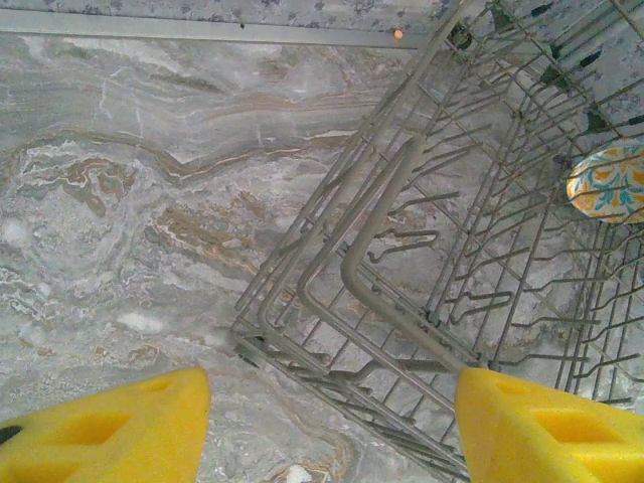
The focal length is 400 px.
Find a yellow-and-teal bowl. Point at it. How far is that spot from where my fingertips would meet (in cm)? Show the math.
Where the fingertips would meet: at (332, 390), depth ≈ 9.3 cm
Yellow-and-teal bowl: at (609, 181), depth ≈ 51.4 cm
Forward = object depth - fingertip depth = 51.4 - 9.3 = 42.1 cm
Right of the fingertips ≈ 37.1 cm
Down from the fingertips ≈ -11.5 cm
Straight-line distance = sqrt(forward^2 + right^2 + down^2) = sqrt(42.1^2 + 37.1^2 + (-11.5)^2) = 57.3 cm
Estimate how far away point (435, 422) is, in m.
0.388
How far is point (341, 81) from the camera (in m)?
0.446
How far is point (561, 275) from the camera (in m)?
0.517
